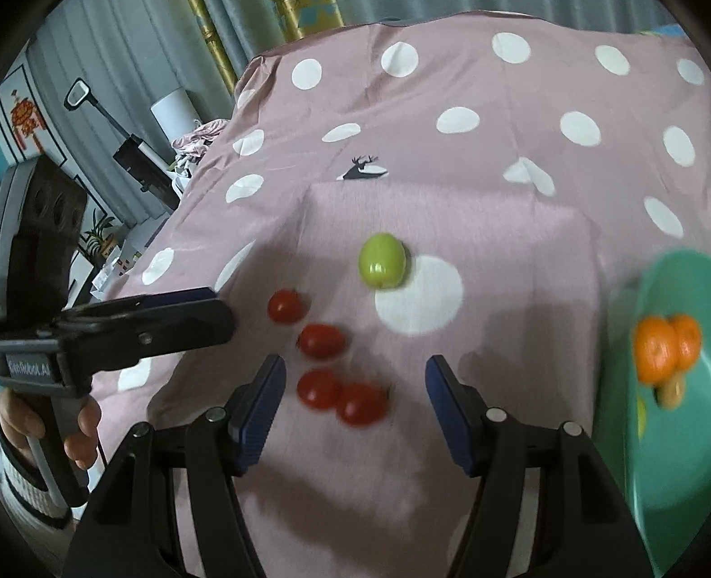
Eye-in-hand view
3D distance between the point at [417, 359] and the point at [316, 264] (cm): 13.0
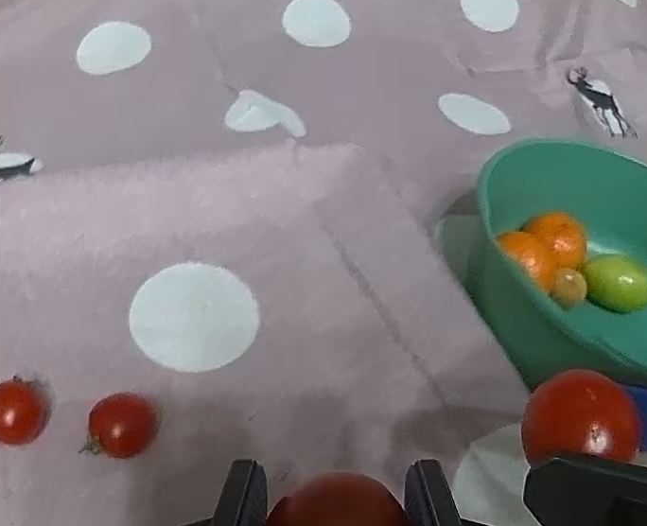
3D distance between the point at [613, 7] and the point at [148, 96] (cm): 53.8
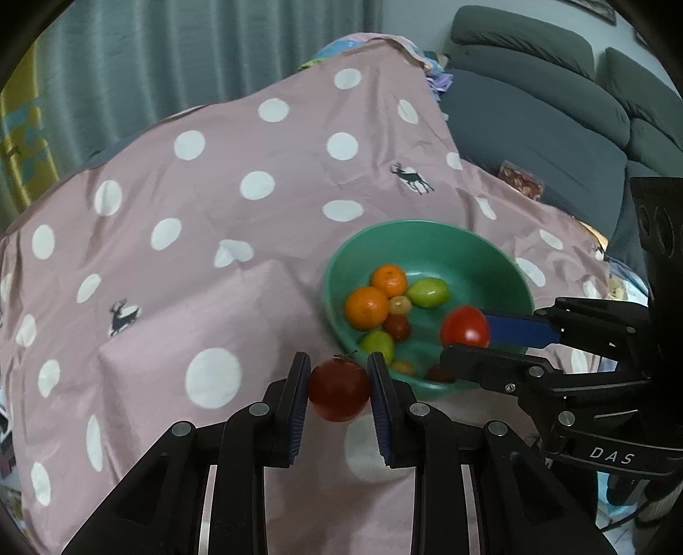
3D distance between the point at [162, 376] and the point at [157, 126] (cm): 49.5
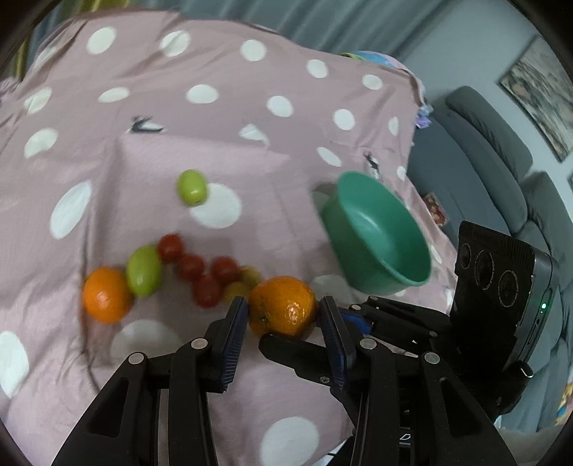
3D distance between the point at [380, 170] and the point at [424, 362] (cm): 66.7
